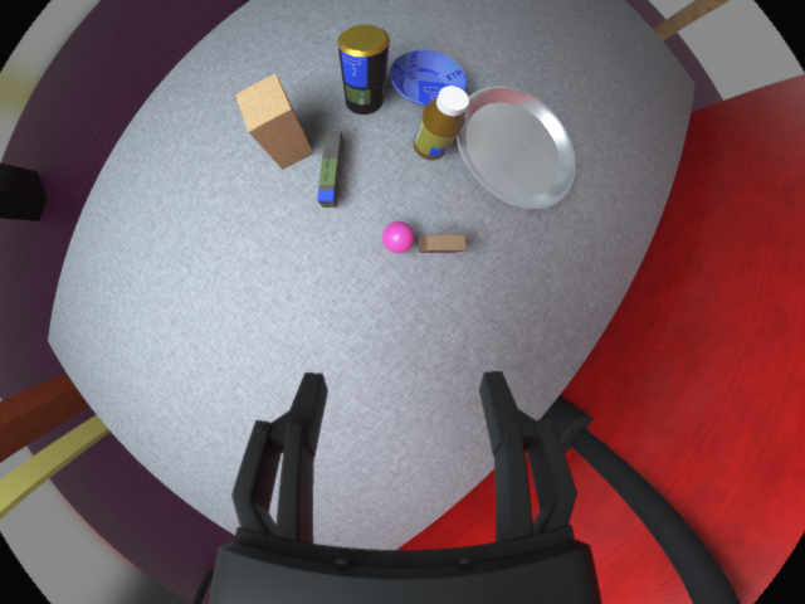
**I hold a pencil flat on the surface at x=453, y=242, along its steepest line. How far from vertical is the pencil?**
90°

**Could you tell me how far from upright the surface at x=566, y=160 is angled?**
45°

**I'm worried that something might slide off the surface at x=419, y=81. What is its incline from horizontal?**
0°

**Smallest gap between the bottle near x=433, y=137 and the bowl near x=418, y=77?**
2 centimetres

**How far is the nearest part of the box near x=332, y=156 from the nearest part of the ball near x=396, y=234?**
7 centimetres

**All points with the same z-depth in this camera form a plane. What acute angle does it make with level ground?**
9°

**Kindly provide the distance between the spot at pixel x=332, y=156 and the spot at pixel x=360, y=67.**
11 centimetres

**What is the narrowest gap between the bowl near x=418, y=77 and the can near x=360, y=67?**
1 centimetre

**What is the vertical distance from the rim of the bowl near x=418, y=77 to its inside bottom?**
3 centimetres

